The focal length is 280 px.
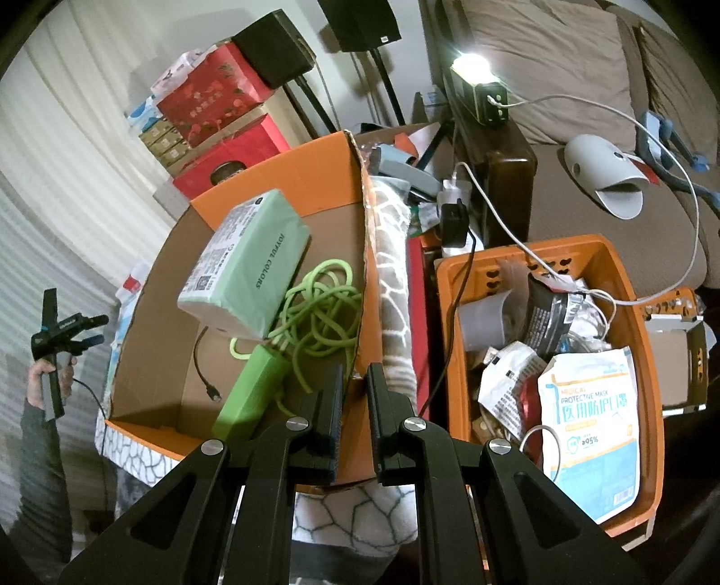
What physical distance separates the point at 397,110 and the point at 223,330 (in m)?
0.91

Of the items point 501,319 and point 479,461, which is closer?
point 479,461

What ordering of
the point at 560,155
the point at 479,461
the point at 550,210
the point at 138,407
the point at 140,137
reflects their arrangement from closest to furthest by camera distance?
1. the point at 479,461
2. the point at 138,407
3. the point at 550,210
4. the point at 560,155
5. the point at 140,137

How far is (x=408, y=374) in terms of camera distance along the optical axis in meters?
0.22

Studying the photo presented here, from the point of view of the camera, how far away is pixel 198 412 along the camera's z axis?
0.806 ft

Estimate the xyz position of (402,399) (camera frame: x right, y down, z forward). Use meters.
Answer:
(0.018, 0.037, 0.096)

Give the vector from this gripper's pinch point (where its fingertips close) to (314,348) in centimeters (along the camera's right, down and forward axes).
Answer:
(-3.4, 0.6, 10.1)

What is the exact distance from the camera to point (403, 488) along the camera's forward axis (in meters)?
0.16

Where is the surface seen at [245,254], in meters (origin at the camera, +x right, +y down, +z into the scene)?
(-0.089, -0.037, 0.216)

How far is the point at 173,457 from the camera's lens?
0.12 meters

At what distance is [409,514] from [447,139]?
720 mm

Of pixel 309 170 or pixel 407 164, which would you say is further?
pixel 407 164

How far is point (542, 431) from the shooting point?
0.549 ft

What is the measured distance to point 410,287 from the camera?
36.2cm

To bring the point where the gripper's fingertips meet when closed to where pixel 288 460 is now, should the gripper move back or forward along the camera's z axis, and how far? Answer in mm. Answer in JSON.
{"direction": "back", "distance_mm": 63}

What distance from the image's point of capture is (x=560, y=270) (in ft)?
0.93

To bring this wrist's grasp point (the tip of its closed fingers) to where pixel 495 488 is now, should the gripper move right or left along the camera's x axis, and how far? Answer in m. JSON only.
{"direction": "right", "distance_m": 0.036}

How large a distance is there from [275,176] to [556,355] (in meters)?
0.35

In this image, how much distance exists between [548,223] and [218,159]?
2.519 ft

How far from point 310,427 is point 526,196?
415 mm

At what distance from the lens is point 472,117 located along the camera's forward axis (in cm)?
38.5

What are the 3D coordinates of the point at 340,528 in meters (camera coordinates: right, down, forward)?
(-0.010, 0.168, 0.151)

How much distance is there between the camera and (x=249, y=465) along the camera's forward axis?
0.216 ft

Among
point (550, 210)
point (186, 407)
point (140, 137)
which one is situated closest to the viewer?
point (186, 407)

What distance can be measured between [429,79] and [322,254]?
3.109 ft

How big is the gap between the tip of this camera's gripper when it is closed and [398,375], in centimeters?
9.0

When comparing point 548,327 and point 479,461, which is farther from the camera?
point 548,327
